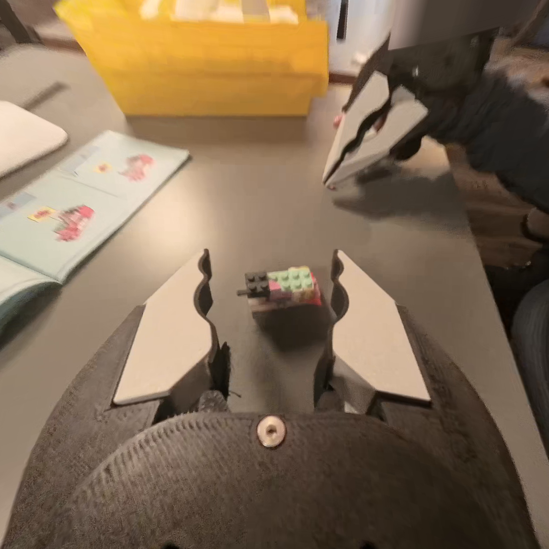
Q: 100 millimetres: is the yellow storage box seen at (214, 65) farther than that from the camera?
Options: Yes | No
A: Yes
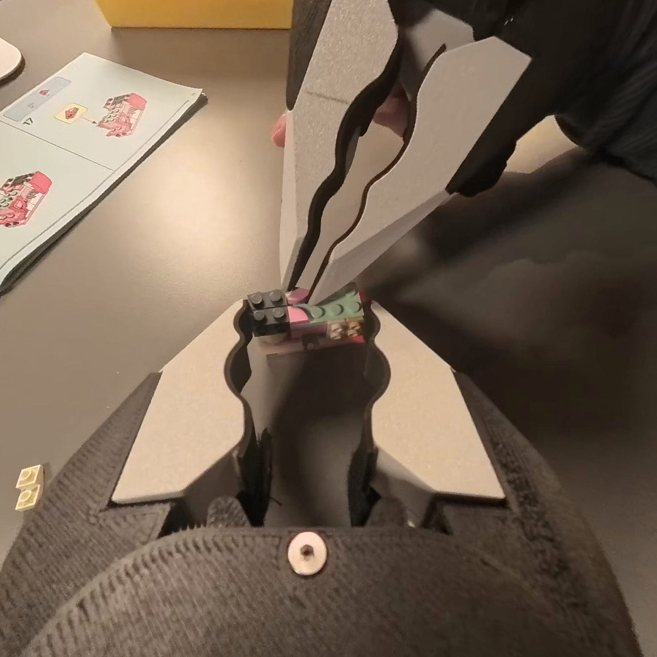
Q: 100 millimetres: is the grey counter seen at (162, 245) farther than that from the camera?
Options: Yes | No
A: Yes
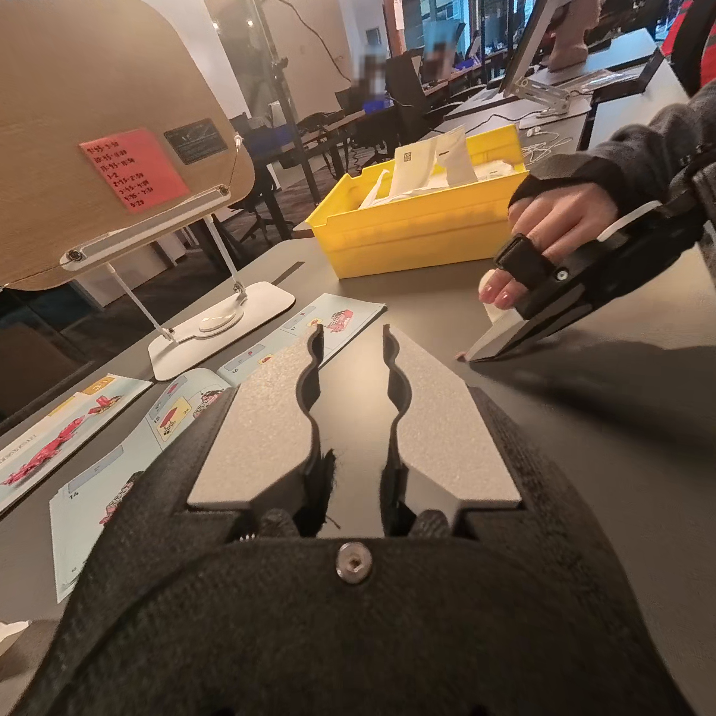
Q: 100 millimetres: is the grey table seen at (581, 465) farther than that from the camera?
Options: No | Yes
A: Yes
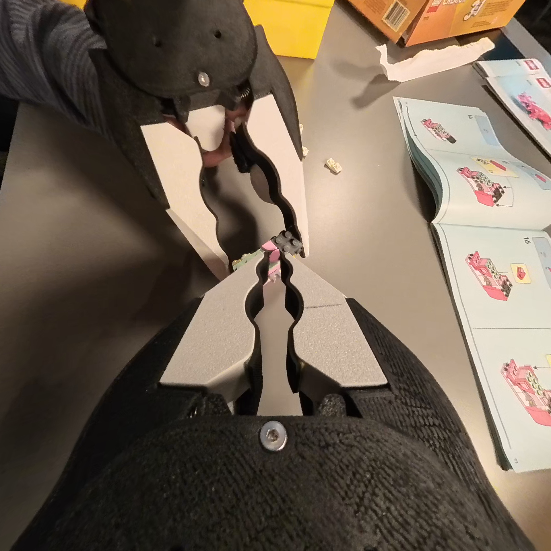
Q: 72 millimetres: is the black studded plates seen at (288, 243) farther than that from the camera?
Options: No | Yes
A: Yes
